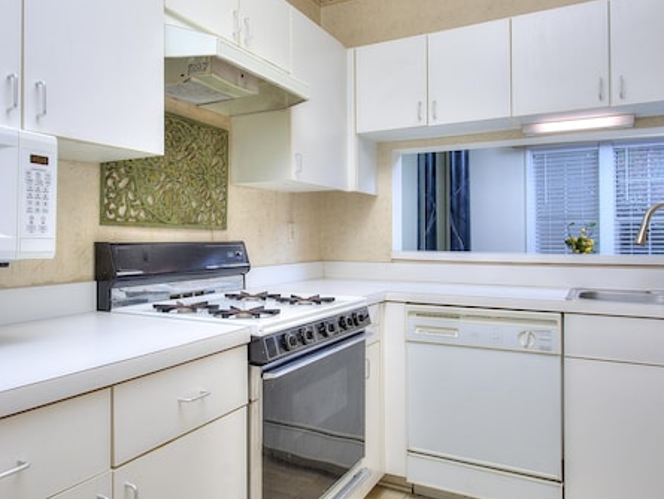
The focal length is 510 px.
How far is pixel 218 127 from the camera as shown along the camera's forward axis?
235 cm

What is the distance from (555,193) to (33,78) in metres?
4.46

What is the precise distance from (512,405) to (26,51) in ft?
7.16

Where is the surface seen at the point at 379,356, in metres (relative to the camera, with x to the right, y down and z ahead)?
(0.22, 0.51, 2.47)

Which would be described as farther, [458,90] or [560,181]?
[560,181]

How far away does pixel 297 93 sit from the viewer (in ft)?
6.70

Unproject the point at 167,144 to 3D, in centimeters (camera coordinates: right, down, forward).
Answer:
(-68, -44, 204)

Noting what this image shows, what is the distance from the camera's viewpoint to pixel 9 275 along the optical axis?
1.48 metres

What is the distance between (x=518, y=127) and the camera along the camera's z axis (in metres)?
2.74

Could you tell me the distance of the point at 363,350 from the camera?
220 cm

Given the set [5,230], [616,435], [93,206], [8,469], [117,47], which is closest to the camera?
[8,469]

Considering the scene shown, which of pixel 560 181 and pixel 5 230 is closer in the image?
pixel 5 230

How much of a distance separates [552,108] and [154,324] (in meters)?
2.05

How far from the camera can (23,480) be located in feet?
2.89

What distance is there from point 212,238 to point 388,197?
1.23m

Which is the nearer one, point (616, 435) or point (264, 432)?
point (264, 432)

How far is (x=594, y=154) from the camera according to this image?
4.54m

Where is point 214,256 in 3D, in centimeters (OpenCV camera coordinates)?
(-53, 3, 224)

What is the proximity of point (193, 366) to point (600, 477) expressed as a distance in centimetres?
175

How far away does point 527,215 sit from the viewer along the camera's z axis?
4.79 m

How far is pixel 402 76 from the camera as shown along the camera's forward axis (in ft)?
9.01

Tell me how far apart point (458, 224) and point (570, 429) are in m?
2.66

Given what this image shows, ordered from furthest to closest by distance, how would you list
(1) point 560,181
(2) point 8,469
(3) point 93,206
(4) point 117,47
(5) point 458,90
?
(1) point 560,181
(5) point 458,90
(3) point 93,206
(4) point 117,47
(2) point 8,469
